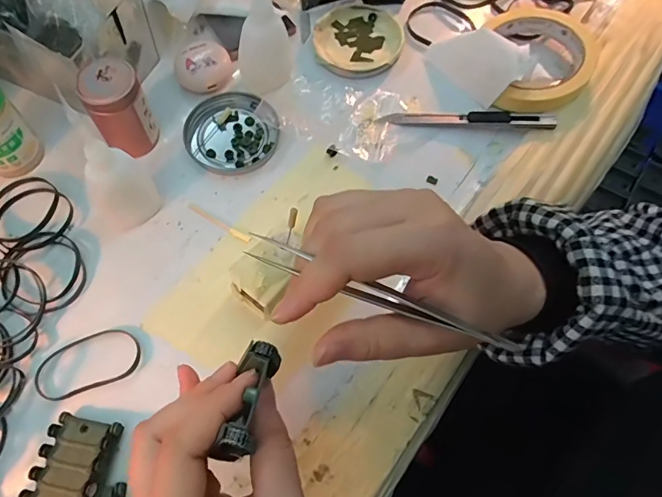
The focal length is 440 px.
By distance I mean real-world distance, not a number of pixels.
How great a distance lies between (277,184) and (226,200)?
0.043 m

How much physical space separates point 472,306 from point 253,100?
27.5 cm

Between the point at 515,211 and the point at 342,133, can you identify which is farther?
the point at 342,133

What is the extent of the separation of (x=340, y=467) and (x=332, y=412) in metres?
0.034

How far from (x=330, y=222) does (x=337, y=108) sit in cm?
22.1

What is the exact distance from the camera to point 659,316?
0.923 ft

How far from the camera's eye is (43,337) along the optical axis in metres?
0.295

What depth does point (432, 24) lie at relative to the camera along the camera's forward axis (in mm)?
443

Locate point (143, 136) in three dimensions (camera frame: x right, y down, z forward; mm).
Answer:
(-155, -91, 355)

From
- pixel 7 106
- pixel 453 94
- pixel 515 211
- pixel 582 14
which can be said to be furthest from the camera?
pixel 582 14

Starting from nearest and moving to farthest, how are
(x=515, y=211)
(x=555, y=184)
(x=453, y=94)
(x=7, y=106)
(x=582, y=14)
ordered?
(x=515, y=211), (x=7, y=106), (x=555, y=184), (x=453, y=94), (x=582, y=14)

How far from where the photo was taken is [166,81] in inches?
15.55

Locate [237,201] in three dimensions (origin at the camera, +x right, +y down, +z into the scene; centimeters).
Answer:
(-7.6, -3.7, 35.2)

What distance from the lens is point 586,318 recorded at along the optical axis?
9.23 inches

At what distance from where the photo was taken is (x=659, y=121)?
29.37 inches

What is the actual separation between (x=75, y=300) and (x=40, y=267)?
0.126 ft

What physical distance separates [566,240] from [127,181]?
0.273 m

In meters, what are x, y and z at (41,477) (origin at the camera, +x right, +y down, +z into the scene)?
(-0.178, 0.141, 0.244)

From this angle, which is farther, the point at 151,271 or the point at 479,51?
the point at 479,51

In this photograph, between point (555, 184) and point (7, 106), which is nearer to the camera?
point (7, 106)

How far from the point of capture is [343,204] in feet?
0.703

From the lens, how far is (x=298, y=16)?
0.441m

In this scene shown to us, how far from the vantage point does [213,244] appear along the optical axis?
33.5cm
